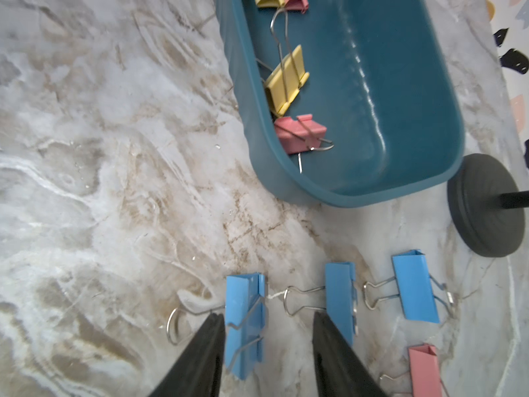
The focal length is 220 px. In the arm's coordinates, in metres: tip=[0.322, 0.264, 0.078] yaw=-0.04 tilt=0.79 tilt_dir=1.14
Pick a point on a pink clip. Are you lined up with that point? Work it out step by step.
Pink clip: pixel (301, 134)
Spot straight below the gripper: (244, 304)
Error right in the picture ≈ 0.039 m
Error up in the picture ≈ 0.111 m
Picture right, in the arm's axes = (cos(yaw), sin(yaw)) = (cos(-0.04), sin(-0.04)) = (0.999, -0.040)
Picture up, in the arm's axes = (-sin(yaw), cos(yaw)) = (0.040, 0.999)
Move = error right × picture right + error up × picture up = 0.039 × (0.999, -0.040) + 0.111 × (0.040, 0.999) = (0.043, 0.109) m
Target = tip + move = (0.322, 0.264) + (0.043, 0.109) = (0.365, 0.373) m
Length of the move = √(0.043² + 0.109²) = 0.117 m
Lined up (within 0.02 m)? 0.117 ≥ 0.02, so no
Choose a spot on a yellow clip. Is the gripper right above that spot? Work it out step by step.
Yellow clip: pixel (283, 86)
Spot straight below the gripper: (244, 304)
Error right in the picture ≈ 0.026 m
Error up in the picture ≈ 0.150 m
Picture right, in the arm's axes = (cos(yaw), sin(yaw)) = (cos(-0.04), sin(-0.04)) = (0.999, -0.040)
Picture up, in the arm's axes = (-sin(yaw), cos(yaw)) = (0.040, 0.999)
Move = error right × picture right + error up × picture up = 0.026 × (0.999, -0.040) + 0.150 × (0.040, 0.999) = (0.032, 0.149) m
Target = tip + move = (0.322, 0.264) + (0.032, 0.149) = (0.354, 0.413) m
Length of the move = √(0.032² + 0.149²) = 0.152 m
Lined up (within 0.02 m)? 0.152 ≥ 0.02, so no
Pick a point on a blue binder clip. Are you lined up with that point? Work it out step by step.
Blue binder clip: pixel (413, 277)
Spot straight below the gripper: (244, 304)
Error right in the picture ≈ 0.148 m
Error up in the picture ≈ 0.012 m
Picture right, in the arm's axes = (cos(yaw), sin(yaw)) = (cos(-0.04), sin(-0.04)) = (0.999, -0.040)
Picture up, in the arm's axes = (-sin(yaw), cos(yaw)) = (0.040, 0.999)
Move = error right × picture right + error up × picture up = 0.148 × (0.999, -0.040) + 0.012 × (0.040, 0.999) = (0.148, 0.006) m
Target = tip + move = (0.322, 0.264) + (0.148, 0.006) = (0.470, 0.270) m
Length of the move = √(0.148² + 0.006²) = 0.148 m
Lined up (within 0.02 m)? 0.148 ≥ 0.02, so no
